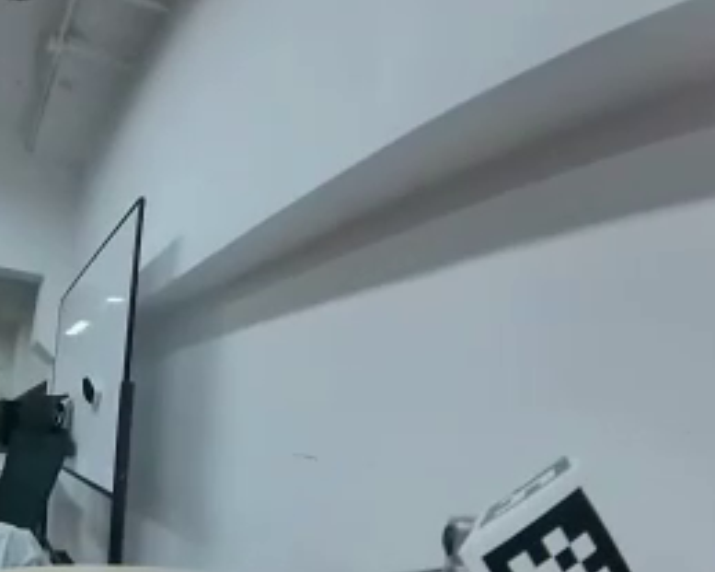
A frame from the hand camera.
Q: The whiteboard near column 100, row 366 is how far from the camera in meters? Reply in plain English.
A: Looks like 1.14 metres.
Q: Next: the point at column 17, row 81 or the point at column 520, row 515, which is closer to the camera? Reply in plain English.
A: The point at column 520, row 515 is closer to the camera.
Q: How far into the scene is the point at column 86, row 258, counting from the camera in meters? Reply in plain English.
A: Somewhere near 2.18 metres.
Q: depth from camera for the point at column 167, row 134
Answer in meters. Reply in plain English.
A: It's about 1.54 metres away.
Q: Estimate the camera's range to the point at column 172, row 548. Answer in meters. Reply in plain English.
A: It's about 1.11 metres away.
Q: how far away is the whiteboard near column 100, row 366 from the point at column 172, row 548
Answer in meters. Reply in plain English.
A: ~0.69 metres
